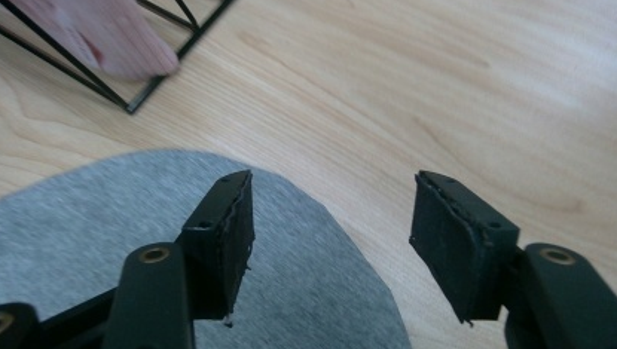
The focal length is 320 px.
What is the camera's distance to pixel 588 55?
199 mm

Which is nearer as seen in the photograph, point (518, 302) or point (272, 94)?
point (518, 302)

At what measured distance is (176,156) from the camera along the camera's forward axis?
0.17 meters

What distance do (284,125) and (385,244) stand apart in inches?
3.24

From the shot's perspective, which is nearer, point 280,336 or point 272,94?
point 280,336

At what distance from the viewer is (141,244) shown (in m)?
0.15

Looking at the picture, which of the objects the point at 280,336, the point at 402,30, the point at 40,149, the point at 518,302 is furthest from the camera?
the point at 402,30

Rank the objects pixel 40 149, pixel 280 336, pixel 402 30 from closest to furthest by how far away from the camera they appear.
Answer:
pixel 280 336, pixel 40 149, pixel 402 30

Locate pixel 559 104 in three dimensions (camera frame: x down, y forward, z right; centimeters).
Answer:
(-4.1, 18.8, 14.7)

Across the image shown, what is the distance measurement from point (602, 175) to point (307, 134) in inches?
6.38

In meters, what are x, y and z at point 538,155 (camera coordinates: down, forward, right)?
(-0.011, 0.177, 0.127)

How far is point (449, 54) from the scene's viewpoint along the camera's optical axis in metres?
0.20

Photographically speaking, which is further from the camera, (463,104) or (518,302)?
(463,104)

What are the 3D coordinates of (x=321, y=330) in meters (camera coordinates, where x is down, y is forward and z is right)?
(0.068, 0.140, 0.006)

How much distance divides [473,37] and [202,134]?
17.5 centimetres

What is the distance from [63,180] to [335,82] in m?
0.15

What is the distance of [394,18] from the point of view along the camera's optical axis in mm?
204

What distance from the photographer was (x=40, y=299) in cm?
14.4

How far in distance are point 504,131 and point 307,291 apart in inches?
5.51

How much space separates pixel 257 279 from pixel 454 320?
9.3 cm

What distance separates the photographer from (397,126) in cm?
18.0

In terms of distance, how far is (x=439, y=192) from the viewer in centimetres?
8.3

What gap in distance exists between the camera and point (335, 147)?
6.89 inches
